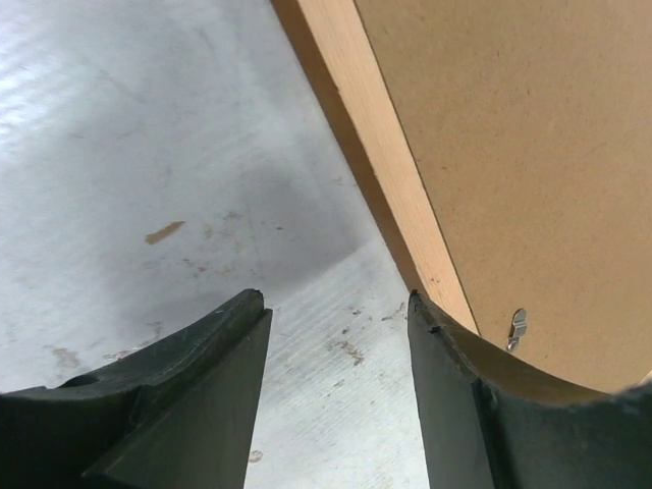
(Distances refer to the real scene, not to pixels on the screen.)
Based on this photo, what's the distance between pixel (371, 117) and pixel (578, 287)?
About 15.2 cm, straight-line.

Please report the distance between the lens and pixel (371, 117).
About 13.6 cm.

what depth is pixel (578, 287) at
Its depth is about 21.5 cm.

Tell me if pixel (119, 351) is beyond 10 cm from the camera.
yes

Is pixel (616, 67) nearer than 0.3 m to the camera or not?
yes

